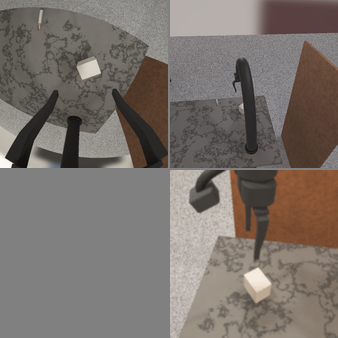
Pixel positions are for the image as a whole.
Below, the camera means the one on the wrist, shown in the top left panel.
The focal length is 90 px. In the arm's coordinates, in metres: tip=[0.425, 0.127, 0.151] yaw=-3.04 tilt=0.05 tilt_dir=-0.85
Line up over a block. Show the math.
Block: at (88, 68)
Where the gripper would land: (85, 64)
Offset right in the picture ≈ 0.008 m
Offset up in the picture ≈ -0.013 m
Picture right, in the arm's axes = (cos(yaw), sin(yaw)) = (cos(-3.04), sin(-3.04)) = (-0.995, -0.101)
Picture up, in the arm's axes = (-sin(yaw), cos(yaw)) = (0.101, -0.995)
Move = offset right × picture right + offset up × picture up = 0.008 × (-0.995, -0.101) + (-0.013) × (0.101, -0.995) = (-0.009, 0.012) m
New position = tip + move = (0.425, 0.127) + (-0.009, 0.012) = (0.416, 0.139) m
Length of the move = √((-0.009)² + 0.012²) = 0.015 m
Already lined up (within 0.02 m)? 0.015 < 0.02, so yes
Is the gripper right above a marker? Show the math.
Marker: at (40, 17)
Where the gripper would land: (85, 64)
Offset right in the picture ≈ -0.171 m
Offset up in the picture ≈ 0.187 m
Picture right, in the arm's axes = (cos(yaw), sin(yaw)) = (cos(-3.04), sin(-3.04)) = (-0.995, -0.101)
Picture up, in the arm's axes = (-sin(yaw), cos(yaw)) = (0.101, -0.995)
Move = offset right × picture right + offset up × picture up = -0.171 × (-0.995, -0.101) + 0.187 × (0.101, -0.995) = (0.189, -0.169) m
New position = tip + move = (0.425, 0.127) + (0.189, -0.169) = (0.614, -0.042) m
Length of the move = √(0.189² + (-0.169)²) = 0.254 m
Lined up (within 0.02 m)? 0.254 ≥ 0.02, so no
